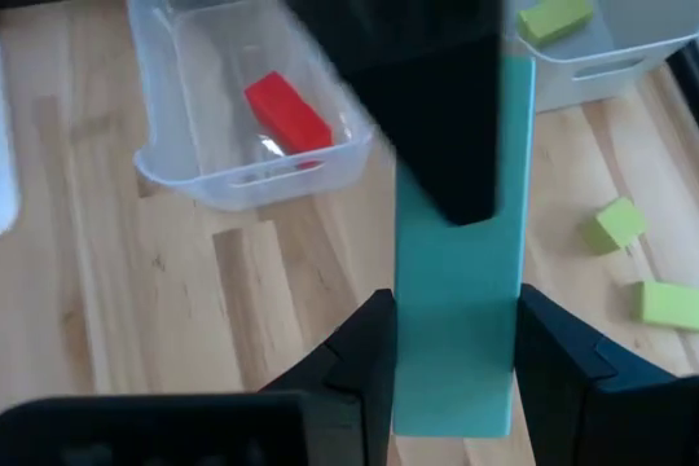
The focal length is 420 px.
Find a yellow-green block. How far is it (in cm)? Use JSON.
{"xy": [684, 308], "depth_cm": 30.4}
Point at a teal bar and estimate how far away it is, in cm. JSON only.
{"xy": [457, 260], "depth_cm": 9.3}
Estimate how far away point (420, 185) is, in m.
0.086
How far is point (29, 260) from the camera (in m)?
0.281
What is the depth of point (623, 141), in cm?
35.3
